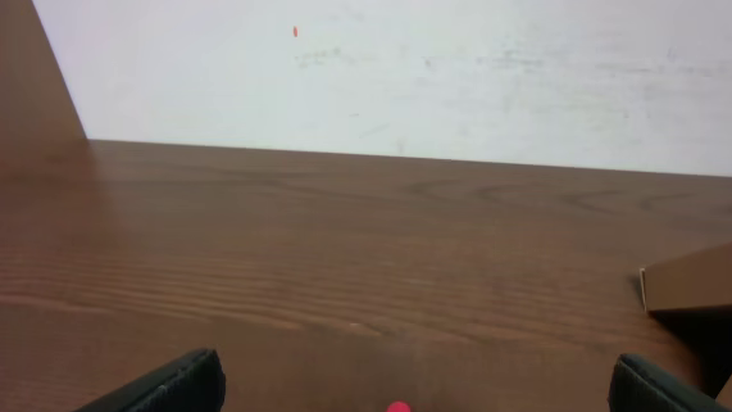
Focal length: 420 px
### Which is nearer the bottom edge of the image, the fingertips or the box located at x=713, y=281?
The fingertips are closer to the bottom edge than the box located at x=713, y=281.

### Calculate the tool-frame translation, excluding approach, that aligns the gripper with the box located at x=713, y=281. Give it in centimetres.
Go 20.4 cm to the right and 8.4 cm down.

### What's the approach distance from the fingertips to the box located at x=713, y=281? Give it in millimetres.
Looks like 164 mm.

